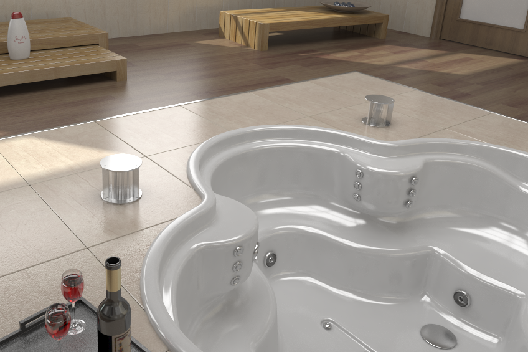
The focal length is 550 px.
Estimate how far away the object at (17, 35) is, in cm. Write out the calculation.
Endpoints: (19, 12), (18, 60)
Actual size ≈ 27.8 cm
Size in the image = sqrt((19 - 18)^2 + (60 - 12)^2) = 48 px
Depth = focal length * actual size / size in the image = 550 * 27.8 / 48 = 318.5 cm
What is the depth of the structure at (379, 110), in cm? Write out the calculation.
Endpoints: (380, 94), (376, 126)
Actual size ≈ 16.9 cm
Size in the image = sqrt((380 - 376)^2 + (126 - 94)^2) = 32 px
Depth = focal length * actual size / size in the image = 550 * 16.9 / 32 = 290.5 cm
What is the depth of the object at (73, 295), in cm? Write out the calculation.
Endpoints: (71, 268), (73, 334)
Actual size ≈ 15.9 cm
Size in the image = sqrt((73 - 71)^2 + (334 - 268)^2) = 66 px
Depth = focal length * actual size / size in the image = 550 * 15.9 / 66 = 132.5 cm
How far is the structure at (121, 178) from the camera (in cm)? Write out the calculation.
Endpoints: (121, 153), (121, 203)
Actual size ≈ 18.3 cm
Size in the image = 203 - 153 = 50 px
Depth = focal length * actual size / size in the image = 550 * 18.3 / 50 = 201.3 cm
